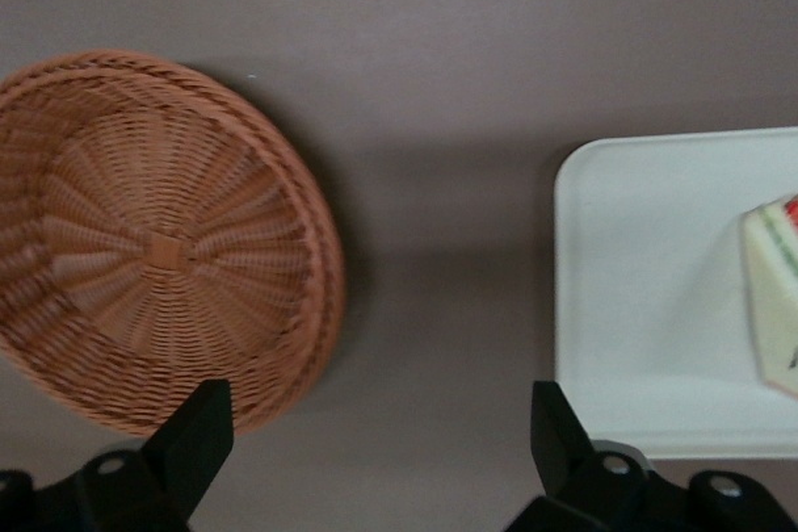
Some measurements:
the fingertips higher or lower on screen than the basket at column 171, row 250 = lower
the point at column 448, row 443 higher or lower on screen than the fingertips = lower
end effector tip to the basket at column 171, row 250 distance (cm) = 30.0
